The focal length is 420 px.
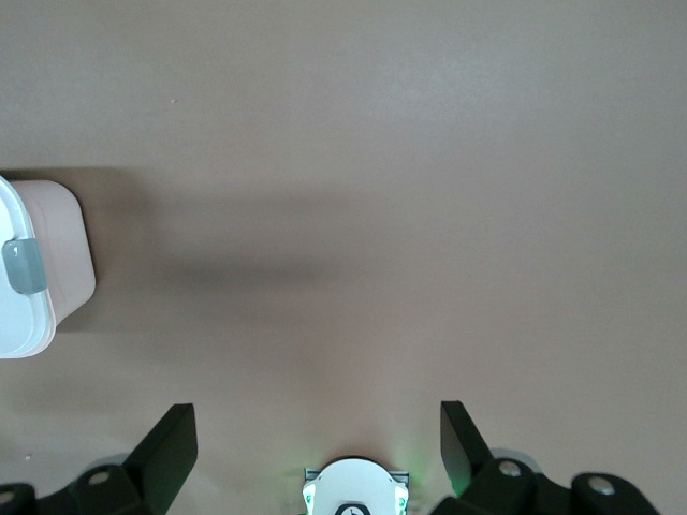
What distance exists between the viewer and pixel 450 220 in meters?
0.594

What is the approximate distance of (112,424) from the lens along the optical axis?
2.407 feet

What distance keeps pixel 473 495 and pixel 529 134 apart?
1.820ft

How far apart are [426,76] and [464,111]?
0.067 meters

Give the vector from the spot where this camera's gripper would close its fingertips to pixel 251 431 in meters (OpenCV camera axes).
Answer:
(-0.154, 0.242, 0.559)

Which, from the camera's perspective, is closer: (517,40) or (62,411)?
(517,40)

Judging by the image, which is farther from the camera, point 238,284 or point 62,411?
point 62,411

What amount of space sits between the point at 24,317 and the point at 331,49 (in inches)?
19.88

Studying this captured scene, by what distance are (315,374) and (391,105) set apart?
0.430 meters

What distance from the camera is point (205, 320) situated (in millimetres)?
662

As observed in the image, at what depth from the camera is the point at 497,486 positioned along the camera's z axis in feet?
0.321

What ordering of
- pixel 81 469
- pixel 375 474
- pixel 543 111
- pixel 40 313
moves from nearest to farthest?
pixel 40 313, pixel 543 111, pixel 375 474, pixel 81 469

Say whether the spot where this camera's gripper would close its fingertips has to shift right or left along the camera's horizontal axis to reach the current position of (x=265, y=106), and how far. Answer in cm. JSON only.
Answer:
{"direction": "left", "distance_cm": 9.8}

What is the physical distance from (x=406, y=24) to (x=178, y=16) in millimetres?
294

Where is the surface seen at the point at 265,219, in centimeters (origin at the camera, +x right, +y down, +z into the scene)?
(-11.7, -5.8, 60.8)

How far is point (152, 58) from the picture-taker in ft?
1.803

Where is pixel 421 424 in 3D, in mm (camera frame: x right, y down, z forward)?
(127, 280, 700)

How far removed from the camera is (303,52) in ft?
1.765

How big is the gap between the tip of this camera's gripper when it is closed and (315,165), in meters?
0.460

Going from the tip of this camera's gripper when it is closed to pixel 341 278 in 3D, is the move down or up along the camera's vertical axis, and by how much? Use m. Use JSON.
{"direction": "up", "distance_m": 0.031}

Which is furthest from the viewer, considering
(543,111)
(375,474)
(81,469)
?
(81,469)

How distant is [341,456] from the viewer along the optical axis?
729mm

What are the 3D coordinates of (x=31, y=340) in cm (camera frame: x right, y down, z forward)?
(-38.9, 10.1, 50.9)

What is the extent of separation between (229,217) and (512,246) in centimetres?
41.5

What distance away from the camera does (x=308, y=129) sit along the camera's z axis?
1.859 feet

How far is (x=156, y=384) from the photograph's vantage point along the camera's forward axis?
0.704 meters

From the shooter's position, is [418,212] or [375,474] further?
[375,474]
